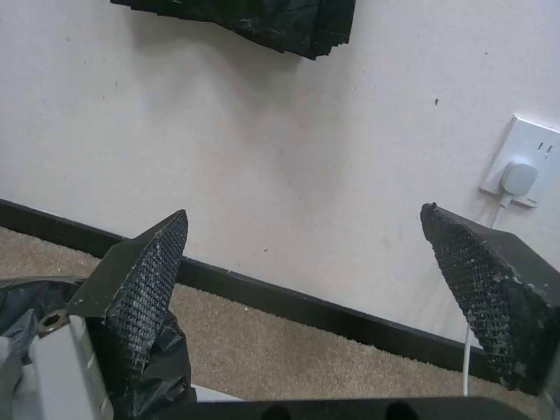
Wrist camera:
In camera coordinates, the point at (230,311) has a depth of 22.6 in.
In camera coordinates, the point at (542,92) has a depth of 14.7 in.
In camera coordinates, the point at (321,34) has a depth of 12.7 in.
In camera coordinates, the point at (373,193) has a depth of 18.5 in.
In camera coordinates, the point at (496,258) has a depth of 3.3 in.
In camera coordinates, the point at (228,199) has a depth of 20.3 in.
